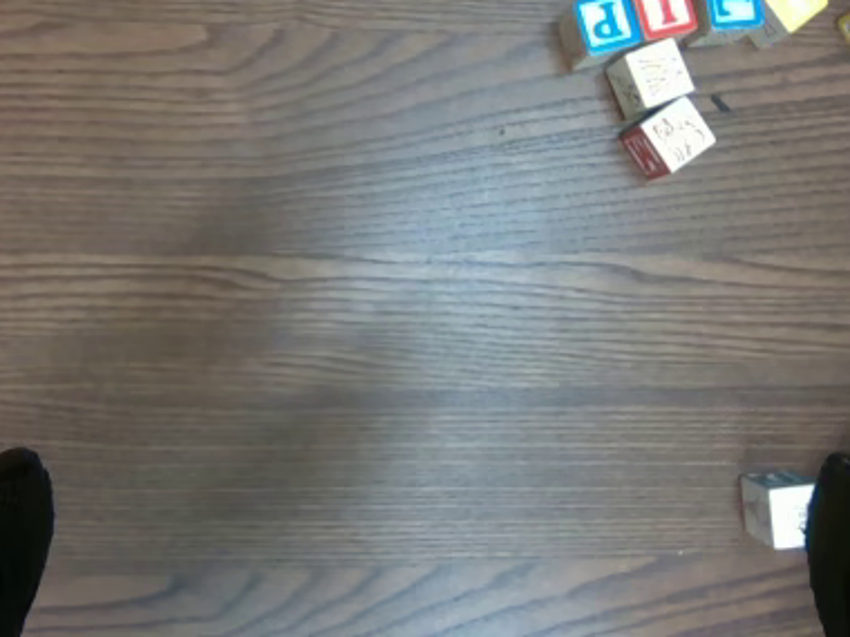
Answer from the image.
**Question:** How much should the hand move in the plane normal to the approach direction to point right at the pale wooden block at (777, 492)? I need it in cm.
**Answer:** 18.3 cm right, 20.8 cm down

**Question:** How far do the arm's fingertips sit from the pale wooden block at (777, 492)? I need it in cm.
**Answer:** 34.4 cm

